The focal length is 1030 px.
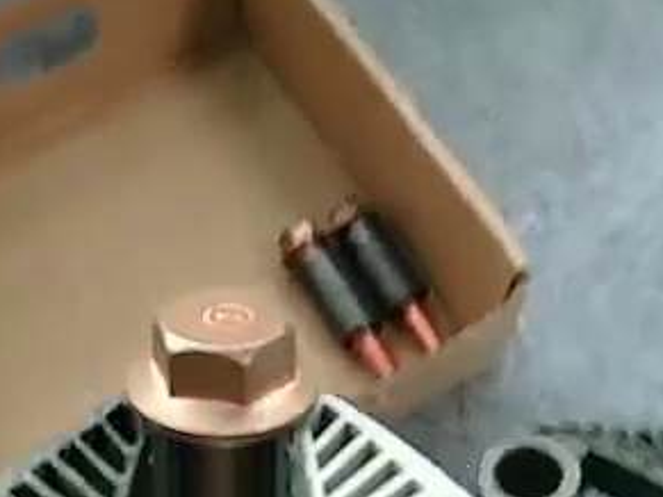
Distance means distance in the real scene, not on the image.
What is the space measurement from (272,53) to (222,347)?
1.054ft

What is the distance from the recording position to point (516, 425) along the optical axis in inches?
13.98

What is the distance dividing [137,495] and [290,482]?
1.6 centimetres

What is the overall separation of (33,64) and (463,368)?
0.223m

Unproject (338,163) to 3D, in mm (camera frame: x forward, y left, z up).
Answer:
(402, -3, 33)

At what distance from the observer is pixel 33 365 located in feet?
1.182

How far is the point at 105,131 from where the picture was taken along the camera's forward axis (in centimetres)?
40.9

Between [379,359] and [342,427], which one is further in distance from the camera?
[379,359]

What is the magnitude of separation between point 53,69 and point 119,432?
339 millimetres

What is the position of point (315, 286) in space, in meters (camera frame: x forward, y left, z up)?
(0.361, 0.006, -0.013)

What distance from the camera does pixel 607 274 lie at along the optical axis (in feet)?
1.263

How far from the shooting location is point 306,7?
367 millimetres

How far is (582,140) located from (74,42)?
0.702 feet

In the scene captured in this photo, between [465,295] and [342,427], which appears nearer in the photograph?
[342,427]

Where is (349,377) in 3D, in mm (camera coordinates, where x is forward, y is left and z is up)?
(361, -6, -45)

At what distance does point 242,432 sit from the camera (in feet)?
0.351

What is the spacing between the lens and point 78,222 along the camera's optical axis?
0.388 metres

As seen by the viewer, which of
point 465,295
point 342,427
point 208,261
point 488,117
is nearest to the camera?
point 342,427

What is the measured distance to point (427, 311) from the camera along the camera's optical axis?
1.199ft

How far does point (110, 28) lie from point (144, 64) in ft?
0.093

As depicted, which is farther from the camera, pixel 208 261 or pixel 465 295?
pixel 208 261

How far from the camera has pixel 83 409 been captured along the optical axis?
1.162ft

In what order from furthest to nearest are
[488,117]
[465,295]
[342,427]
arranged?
[488,117], [465,295], [342,427]
